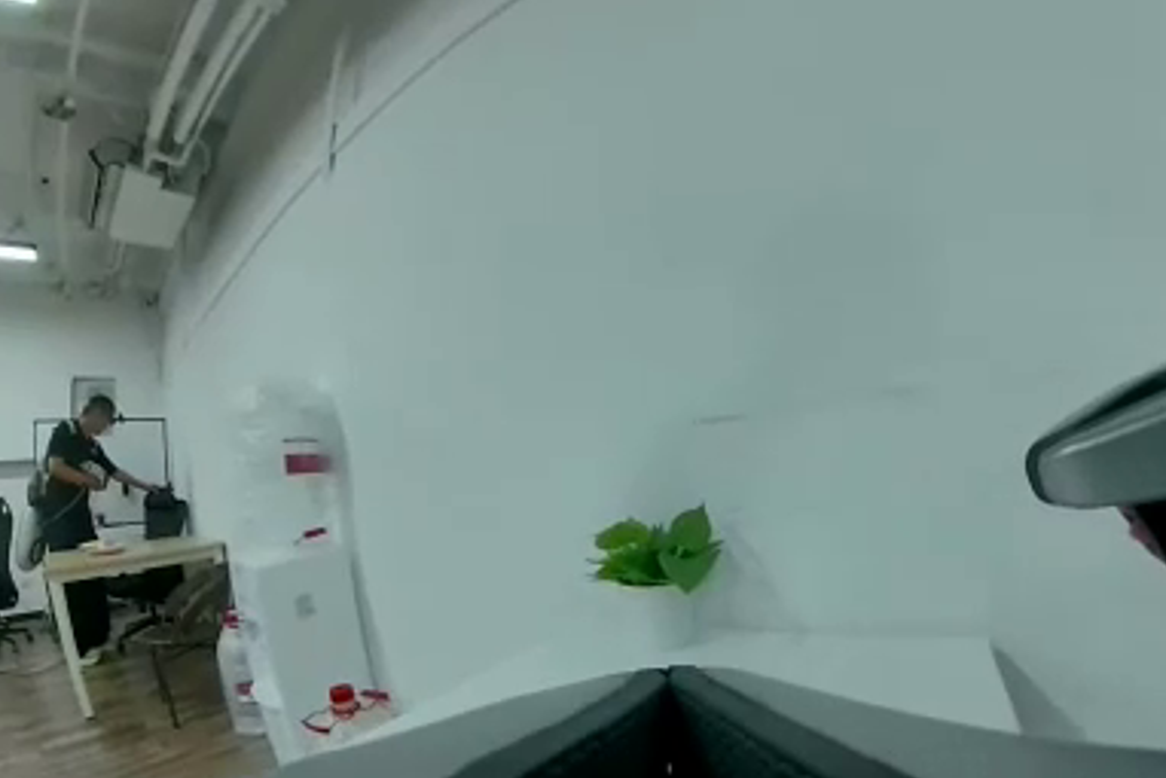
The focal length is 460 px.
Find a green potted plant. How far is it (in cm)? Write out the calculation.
Location: (636, 553)
Edge pixels: (602, 550), (718, 550)
Apparent span = 718 - 602 = 116 px
Physical span ~ 16.1 cm
Depth = focal length * physical span / apparent span = 460 * 16.1 / 116 = 63.8 cm
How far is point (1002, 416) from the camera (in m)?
0.484
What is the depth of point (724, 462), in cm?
64.3
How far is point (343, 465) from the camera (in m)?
1.074
